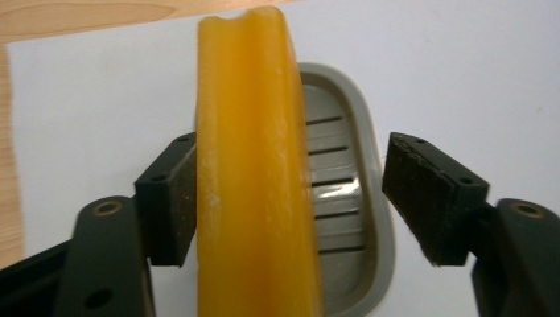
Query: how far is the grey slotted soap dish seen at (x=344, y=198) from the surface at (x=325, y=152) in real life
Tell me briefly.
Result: Straight line: 25 mm.
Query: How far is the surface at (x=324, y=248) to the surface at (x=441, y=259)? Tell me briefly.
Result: Just about 65 mm.
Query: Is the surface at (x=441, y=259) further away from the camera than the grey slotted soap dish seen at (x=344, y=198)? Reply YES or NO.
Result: NO
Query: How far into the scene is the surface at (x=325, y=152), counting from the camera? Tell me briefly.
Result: I'd estimate 147 mm.
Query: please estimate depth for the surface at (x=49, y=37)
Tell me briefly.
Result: About 183 mm from the camera.
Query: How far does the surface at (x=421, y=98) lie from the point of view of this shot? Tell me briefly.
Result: Its depth is about 209 mm.
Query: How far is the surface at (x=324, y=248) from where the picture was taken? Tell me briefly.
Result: Around 136 mm.
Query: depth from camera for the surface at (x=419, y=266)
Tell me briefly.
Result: About 176 mm.
